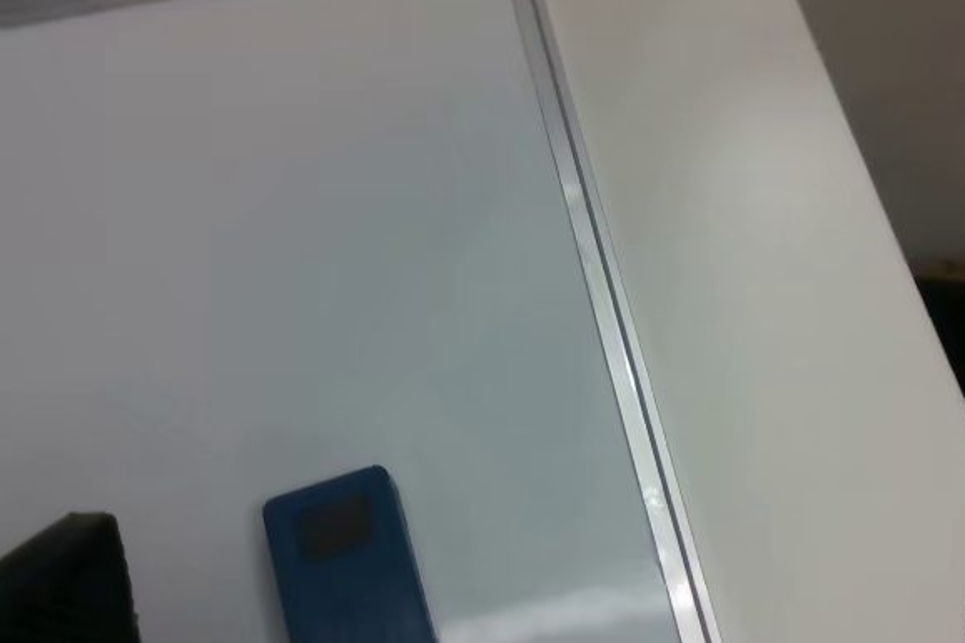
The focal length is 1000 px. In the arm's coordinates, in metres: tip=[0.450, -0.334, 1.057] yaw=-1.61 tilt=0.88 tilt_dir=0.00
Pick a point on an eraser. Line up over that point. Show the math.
Eraser: at (356, 602)
Going straight down, the gripper lands: below the image
Gap right in the image ≈ -0.088 m
Gap up in the image ≈ 0.073 m
Image right, in the arm's axes = (cos(yaw), sin(yaw)) = (cos(-1.61), sin(-1.61)) = (-0.039, -0.999)
Image up, in the arm's axes = (-sin(yaw), cos(yaw)) = (0.999, -0.039)
Move = gap right × image right + gap up × image up = -0.088 × (-0.039, -0.999) + 0.073 × (0.999, -0.039) = (0.076, 0.085) m
Goal = tip + move = (0.450, -0.334) + (0.076, 0.085) = (0.526, -0.249) m
Length of the move = √(0.076² + 0.085²) = 0.114 m
Lined up before the move (within 0.02 m)? 0.114 ≥ 0.02, so no
